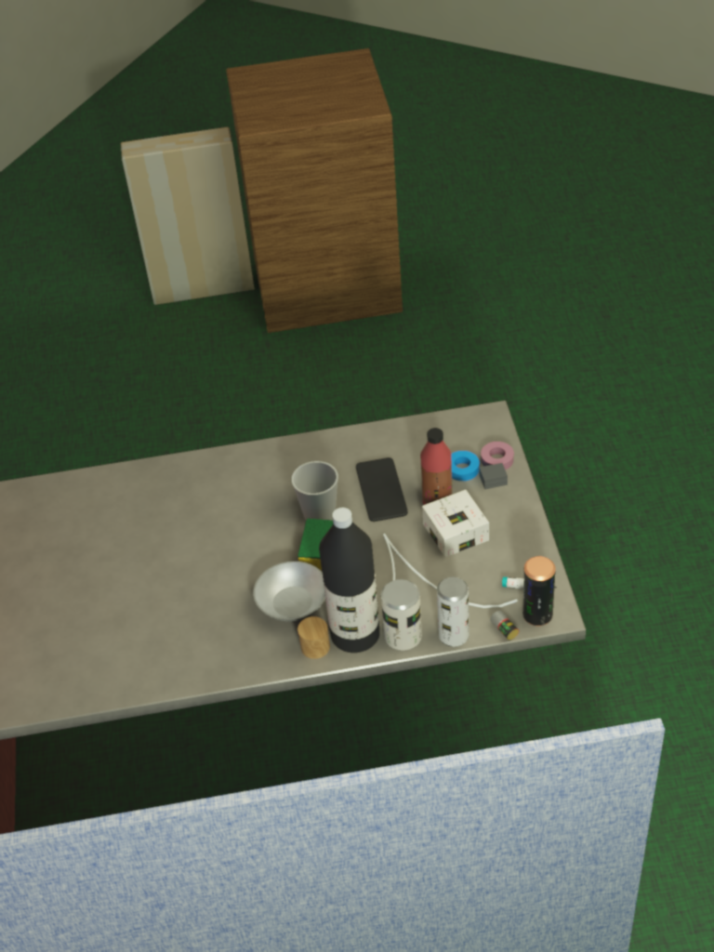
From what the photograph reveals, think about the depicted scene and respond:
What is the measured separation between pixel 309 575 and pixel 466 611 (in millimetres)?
323

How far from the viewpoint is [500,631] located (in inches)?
94.90

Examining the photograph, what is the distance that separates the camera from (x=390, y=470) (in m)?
2.703

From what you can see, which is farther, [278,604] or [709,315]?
[709,315]

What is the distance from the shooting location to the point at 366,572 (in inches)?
89.69

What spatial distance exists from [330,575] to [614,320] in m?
2.099

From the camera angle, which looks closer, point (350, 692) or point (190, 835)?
point (190, 835)

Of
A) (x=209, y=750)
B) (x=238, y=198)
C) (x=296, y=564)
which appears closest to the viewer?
(x=296, y=564)

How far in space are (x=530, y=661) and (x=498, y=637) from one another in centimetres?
88.4

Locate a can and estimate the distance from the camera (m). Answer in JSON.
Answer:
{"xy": [402, 614], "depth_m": 2.333}

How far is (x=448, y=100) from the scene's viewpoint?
5016 mm

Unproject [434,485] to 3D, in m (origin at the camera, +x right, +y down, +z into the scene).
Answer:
(0.145, 0.018, 2.578)

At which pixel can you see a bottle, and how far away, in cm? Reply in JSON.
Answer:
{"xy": [350, 585], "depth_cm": 228.0}

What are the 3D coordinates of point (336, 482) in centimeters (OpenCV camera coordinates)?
(-3.9, 1.3, 256.5)

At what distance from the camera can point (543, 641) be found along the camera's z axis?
95.26 inches

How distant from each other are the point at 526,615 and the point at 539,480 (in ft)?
4.246

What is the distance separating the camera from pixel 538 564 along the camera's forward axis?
7.709 feet

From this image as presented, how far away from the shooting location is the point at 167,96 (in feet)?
16.967

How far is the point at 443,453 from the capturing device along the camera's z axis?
253.5 cm
